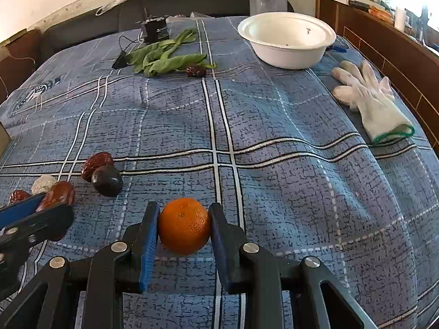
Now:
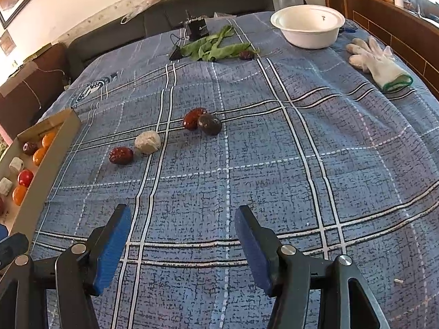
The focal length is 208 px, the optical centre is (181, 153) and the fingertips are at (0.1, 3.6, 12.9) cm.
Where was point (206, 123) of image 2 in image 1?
[100, 181]
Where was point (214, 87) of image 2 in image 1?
[137, 116]
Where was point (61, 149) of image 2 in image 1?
out of view
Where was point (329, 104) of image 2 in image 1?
[289, 167]
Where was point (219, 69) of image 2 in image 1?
[152, 91]
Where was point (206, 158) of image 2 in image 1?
[95, 229]
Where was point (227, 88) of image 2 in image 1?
[152, 121]
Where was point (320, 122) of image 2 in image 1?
[266, 197]
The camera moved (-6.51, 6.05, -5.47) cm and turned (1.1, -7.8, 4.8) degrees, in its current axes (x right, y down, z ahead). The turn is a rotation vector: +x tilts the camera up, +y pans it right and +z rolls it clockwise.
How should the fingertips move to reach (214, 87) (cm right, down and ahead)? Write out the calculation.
In image 1: (137, 116)
Lens distortion: small
Corrected for the turn = (137, 116) rotated by (-1.1, 7.8, -4.8) degrees = (163, 123)
Shift in x = 163 - 214 = -51 px
Pixels from centre = 163 - 181 = -18 px
Depth = (focal length * move right - pixels from centre * move ahead) / shift = (208 * (-6.51) - (-18) * (-5.47)) / (-51) = (-1354.08 - 98.46) / (-51) = -1452.54 / (-51) = 28.5 cm
Right of the camera ≈ 4.6 cm
Down from the camera ≈ -9.6 cm
Offset = (right, down, depth) - fingertips = (4.6, -9.6, 28.5) - (0.1, 3.6, 12.9) = (4.5, -13.2, 15.6) cm
Between the fingers? no
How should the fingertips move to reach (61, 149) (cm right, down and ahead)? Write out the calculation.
In image 1: out of view, so can't triangulate
Depth ≈ 28.7 cm
Right of the camera ≈ -19.0 cm
Down from the camera ≈ -0.8 cm
Offset = (right, down, depth) - fingertips = (-19.0, -0.8, 28.7) - (0.1, 3.6, 12.9) = (-19.1, -4.4, 15.8) cm
Between the fingers? no
